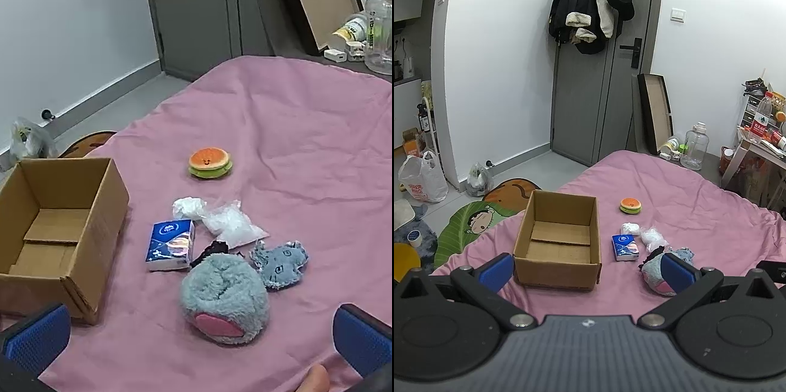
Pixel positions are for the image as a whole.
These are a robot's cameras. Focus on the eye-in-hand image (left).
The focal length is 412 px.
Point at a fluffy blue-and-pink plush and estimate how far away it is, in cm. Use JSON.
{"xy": [224, 306], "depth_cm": 37.1}
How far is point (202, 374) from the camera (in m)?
0.386
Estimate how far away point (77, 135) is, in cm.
162.1
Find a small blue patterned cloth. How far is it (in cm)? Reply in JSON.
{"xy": [279, 265], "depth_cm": 44.4}
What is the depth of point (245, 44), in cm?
152.7
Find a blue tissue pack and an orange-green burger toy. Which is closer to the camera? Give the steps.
Blue tissue pack: at (171, 246), depth ~ 49.2 cm
Orange-green burger toy: at (210, 163), depth ~ 59.1 cm
Comparison: 49.2 < 59.1
Answer: blue tissue pack
